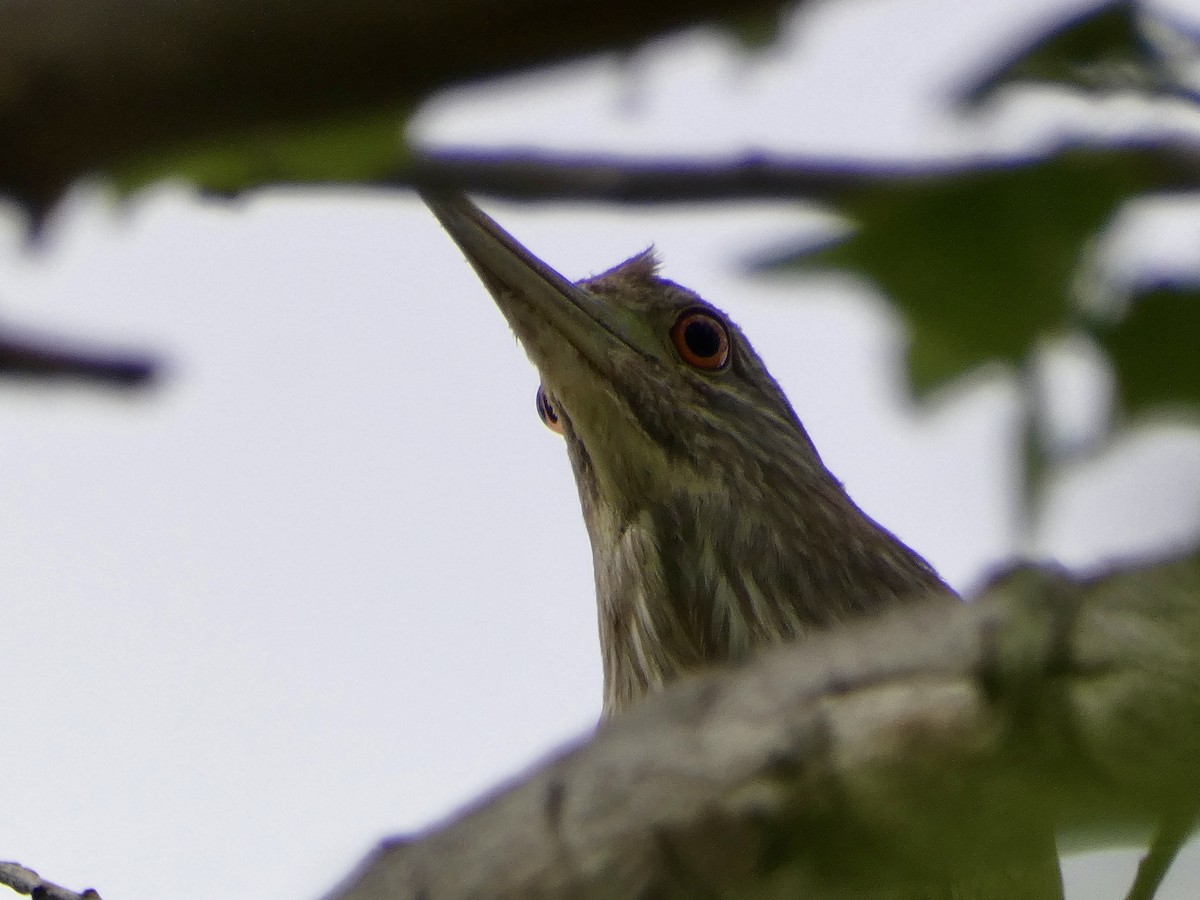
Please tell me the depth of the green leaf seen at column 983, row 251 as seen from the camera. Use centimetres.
57.2 cm

